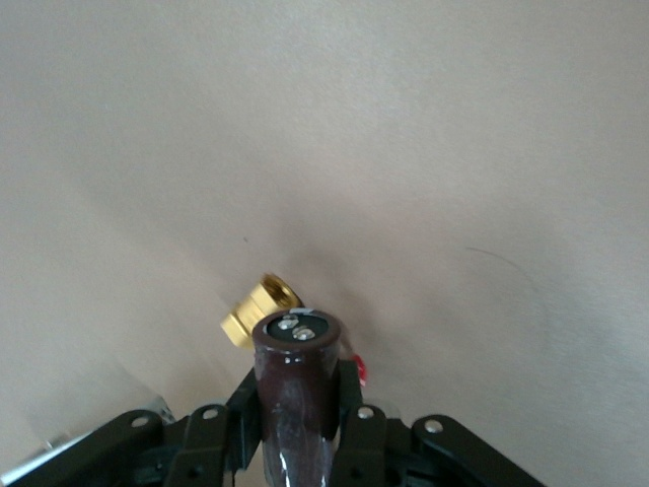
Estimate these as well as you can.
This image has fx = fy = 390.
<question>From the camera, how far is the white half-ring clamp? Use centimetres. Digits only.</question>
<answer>No white half-ring clamp in view</answer>
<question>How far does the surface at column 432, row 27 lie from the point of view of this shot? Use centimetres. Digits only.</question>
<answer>17.7</answer>
